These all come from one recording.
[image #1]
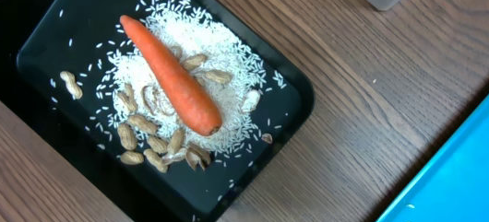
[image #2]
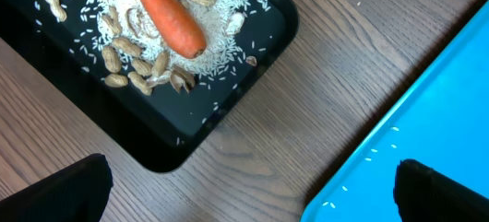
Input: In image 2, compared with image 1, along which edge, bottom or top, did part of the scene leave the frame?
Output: Top
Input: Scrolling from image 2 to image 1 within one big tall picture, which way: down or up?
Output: Up
